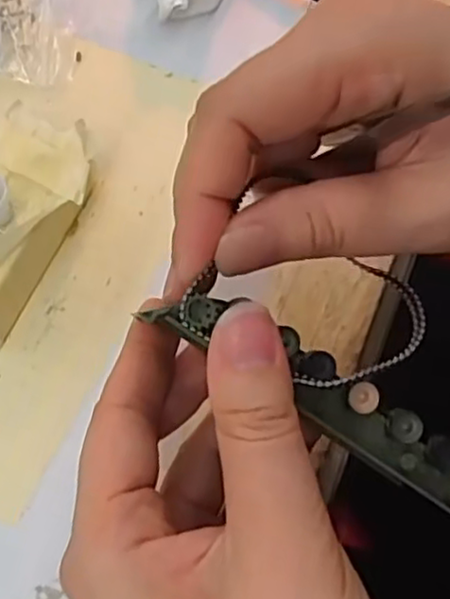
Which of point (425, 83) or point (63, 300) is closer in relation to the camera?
point (425, 83)

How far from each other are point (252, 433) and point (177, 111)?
0.563ft

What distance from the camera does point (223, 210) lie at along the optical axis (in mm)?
165

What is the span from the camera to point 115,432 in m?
0.18

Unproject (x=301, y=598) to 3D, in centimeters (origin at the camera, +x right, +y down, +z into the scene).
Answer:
(1.5, 6.2, 14.7)

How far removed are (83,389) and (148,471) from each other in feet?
0.26

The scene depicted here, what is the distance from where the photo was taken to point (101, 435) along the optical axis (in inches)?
7.11

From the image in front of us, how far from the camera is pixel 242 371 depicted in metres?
0.16

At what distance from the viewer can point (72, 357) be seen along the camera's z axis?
25.1 centimetres

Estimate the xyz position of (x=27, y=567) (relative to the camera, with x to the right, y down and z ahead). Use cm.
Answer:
(-6.8, 9.1, 22.8)

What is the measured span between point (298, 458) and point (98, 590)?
5.5 centimetres

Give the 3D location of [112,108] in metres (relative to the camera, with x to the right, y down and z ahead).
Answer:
(-0.049, -0.082, 0.284)

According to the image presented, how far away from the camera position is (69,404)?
246 mm

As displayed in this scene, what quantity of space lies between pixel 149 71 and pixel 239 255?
158 millimetres

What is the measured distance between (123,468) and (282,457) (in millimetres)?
43

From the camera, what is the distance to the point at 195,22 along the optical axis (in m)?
0.30

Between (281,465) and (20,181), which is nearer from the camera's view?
(281,465)

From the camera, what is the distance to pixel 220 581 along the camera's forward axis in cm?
15.6

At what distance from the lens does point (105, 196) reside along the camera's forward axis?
10.71 inches

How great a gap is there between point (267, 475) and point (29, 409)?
12.1 centimetres
